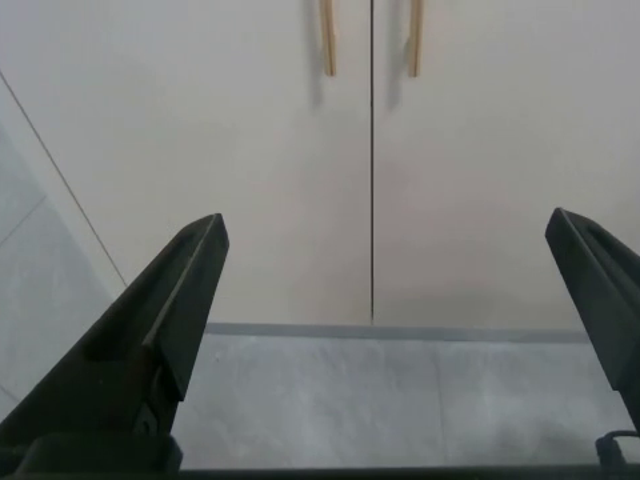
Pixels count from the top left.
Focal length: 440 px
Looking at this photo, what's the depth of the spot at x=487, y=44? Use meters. Approximately 0.386 m.
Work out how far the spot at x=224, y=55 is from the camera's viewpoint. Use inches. The depth is 16.6 in.
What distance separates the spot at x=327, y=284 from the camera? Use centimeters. 63.4 cm from the camera.
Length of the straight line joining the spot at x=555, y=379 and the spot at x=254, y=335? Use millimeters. About 537 mm.
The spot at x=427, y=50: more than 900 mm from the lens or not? No.
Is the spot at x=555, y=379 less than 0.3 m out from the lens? No.
